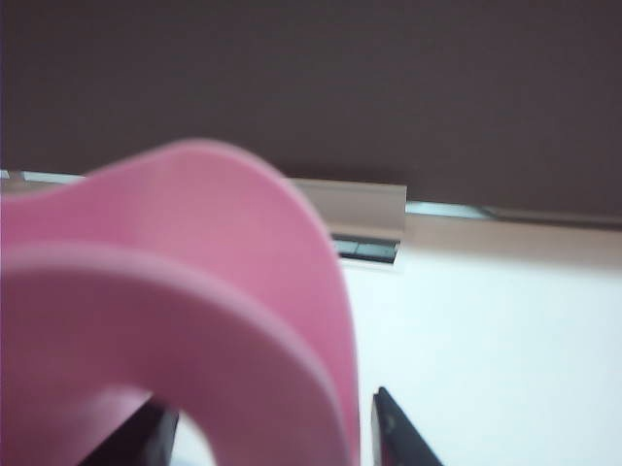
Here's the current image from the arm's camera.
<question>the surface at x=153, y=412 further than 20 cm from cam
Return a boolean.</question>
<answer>False</answer>
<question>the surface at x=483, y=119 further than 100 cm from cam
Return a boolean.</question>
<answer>False</answer>
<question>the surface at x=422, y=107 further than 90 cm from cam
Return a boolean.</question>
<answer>False</answer>
